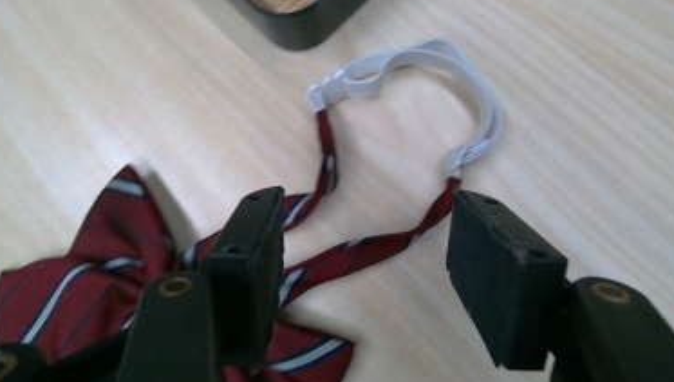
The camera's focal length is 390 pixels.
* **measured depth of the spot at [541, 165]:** 16 cm
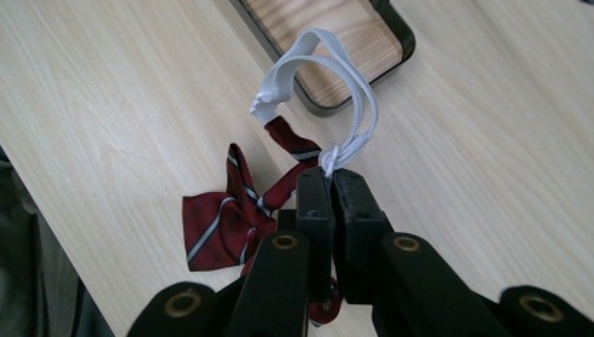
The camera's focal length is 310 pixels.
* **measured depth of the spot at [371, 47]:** 26 cm
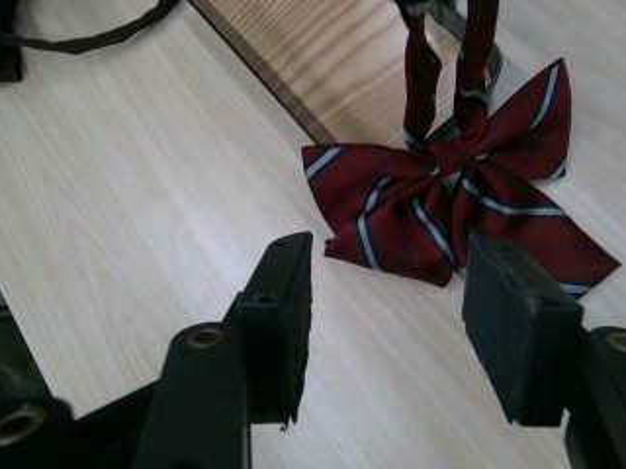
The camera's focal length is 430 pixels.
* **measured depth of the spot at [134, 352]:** 27 cm
